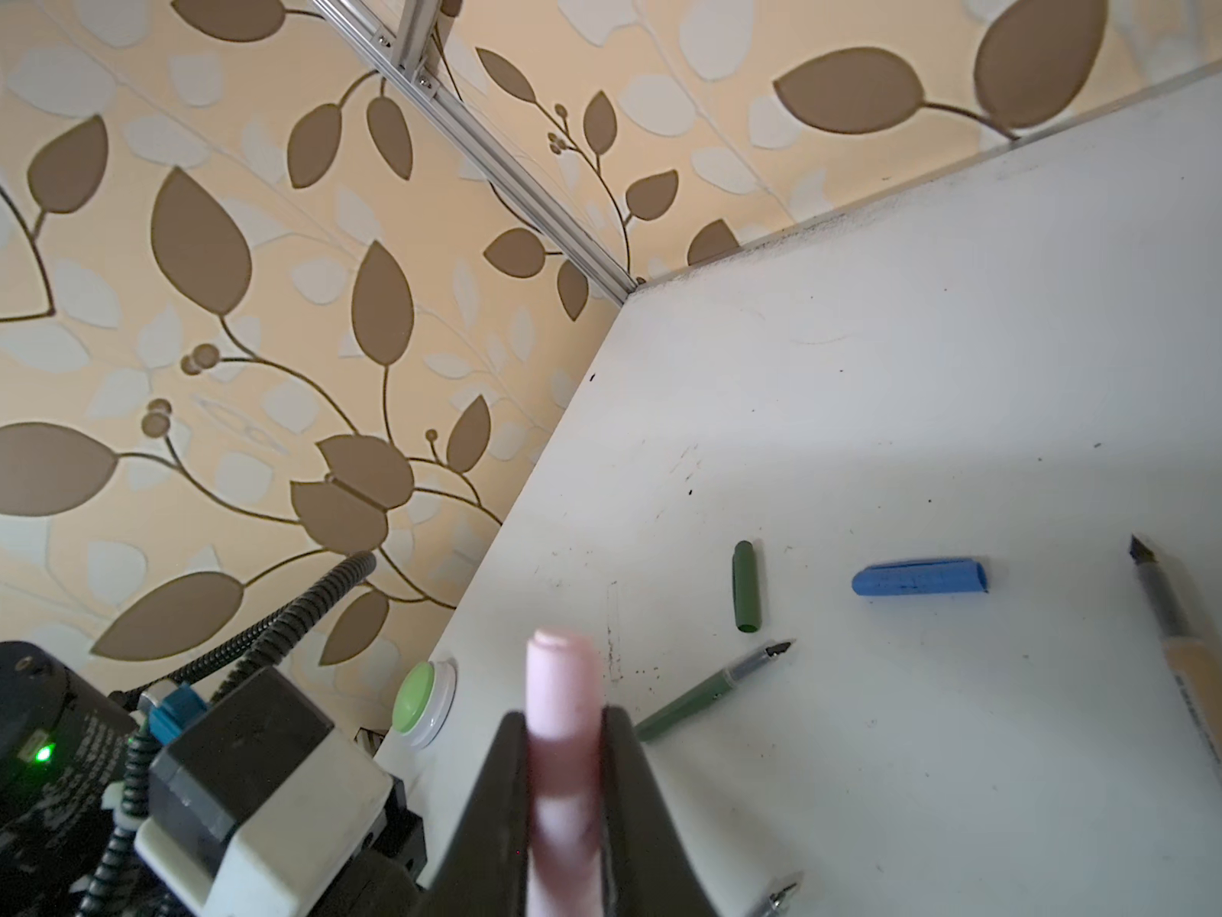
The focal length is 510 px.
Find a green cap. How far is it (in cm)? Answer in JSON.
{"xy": [746, 587], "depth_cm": 33.6}
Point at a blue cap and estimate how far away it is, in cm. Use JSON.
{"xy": [918, 578], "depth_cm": 25.8}
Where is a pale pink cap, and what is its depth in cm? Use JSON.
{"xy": [561, 682], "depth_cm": 8.9}
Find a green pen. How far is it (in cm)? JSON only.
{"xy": [708, 690], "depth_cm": 31.8}
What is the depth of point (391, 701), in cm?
73.3
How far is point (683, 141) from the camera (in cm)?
55.7
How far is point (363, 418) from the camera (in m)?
0.69
